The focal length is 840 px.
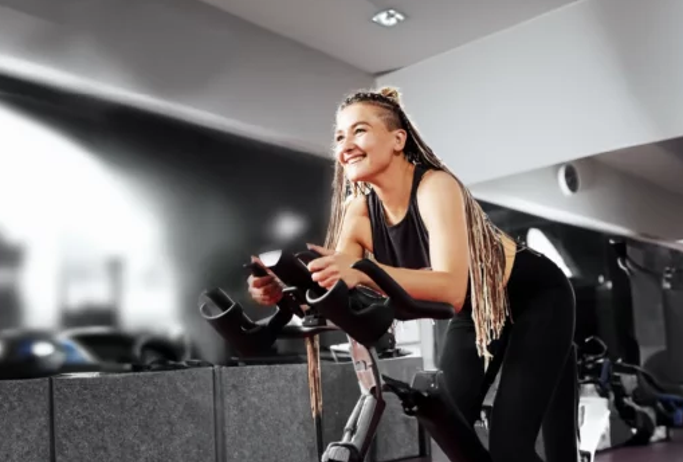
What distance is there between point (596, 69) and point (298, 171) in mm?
1831

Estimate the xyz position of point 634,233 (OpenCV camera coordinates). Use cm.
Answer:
(125, 1, 353)

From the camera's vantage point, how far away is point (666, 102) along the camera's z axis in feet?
11.9

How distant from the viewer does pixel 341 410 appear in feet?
15.8

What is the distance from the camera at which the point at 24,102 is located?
3.72m

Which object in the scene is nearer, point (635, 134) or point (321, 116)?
point (635, 134)

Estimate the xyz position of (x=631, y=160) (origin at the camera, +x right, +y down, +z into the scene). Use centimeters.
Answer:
(129, -31, 367)

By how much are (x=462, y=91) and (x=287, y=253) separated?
11.1 ft

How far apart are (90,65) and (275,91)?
44.8 inches

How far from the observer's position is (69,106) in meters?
3.87

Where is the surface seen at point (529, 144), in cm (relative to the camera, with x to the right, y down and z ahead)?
(94, -43, 415)

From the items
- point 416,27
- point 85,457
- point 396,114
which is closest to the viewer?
point 396,114

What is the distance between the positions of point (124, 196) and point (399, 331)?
6.35 ft

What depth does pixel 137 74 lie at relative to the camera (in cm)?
414

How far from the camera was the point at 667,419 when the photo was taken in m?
3.47

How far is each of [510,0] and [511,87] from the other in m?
0.44

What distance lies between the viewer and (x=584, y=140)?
390cm

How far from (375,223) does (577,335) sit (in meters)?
2.01

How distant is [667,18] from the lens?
3.66 metres

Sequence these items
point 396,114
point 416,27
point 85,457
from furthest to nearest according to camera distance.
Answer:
point 416,27 > point 85,457 > point 396,114

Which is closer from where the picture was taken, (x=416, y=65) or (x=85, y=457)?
(x=85, y=457)

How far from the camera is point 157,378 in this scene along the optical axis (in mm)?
3958
